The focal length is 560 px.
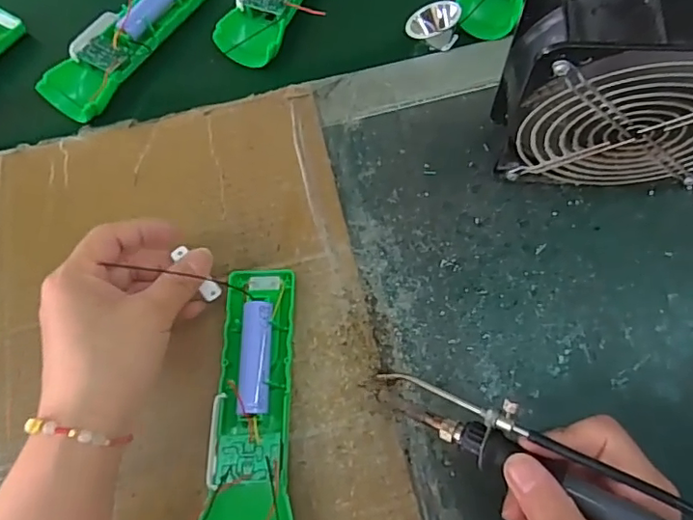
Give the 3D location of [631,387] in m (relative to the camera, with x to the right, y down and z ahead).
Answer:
(0.177, 0.078, 0.340)

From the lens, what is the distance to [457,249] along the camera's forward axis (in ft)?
1.23

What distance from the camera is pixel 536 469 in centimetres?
26.3

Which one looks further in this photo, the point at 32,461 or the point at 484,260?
the point at 484,260

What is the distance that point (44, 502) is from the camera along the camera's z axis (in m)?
0.25

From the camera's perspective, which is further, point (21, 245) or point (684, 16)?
point (21, 245)

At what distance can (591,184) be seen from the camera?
14.68 inches

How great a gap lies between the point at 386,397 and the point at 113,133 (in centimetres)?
27.1

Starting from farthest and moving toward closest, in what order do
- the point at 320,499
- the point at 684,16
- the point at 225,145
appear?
the point at 225,145, the point at 320,499, the point at 684,16

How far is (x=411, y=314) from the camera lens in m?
0.37

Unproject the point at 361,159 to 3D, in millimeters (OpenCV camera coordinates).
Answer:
(12, -74, 400)

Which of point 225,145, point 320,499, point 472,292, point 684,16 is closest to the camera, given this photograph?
point 684,16

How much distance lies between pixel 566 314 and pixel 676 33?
18.2 cm

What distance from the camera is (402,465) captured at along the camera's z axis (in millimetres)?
338

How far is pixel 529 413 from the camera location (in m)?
0.34

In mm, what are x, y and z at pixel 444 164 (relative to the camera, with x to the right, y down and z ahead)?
(71, -70, 391)

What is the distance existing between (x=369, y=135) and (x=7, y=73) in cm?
31.7

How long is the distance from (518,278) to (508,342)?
0.04 meters

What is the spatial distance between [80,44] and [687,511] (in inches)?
18.57

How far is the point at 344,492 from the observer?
334 millimetres

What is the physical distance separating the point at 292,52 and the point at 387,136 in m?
0.51

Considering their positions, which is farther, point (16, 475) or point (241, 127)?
point (241, 127)

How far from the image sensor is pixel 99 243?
1.005 ft
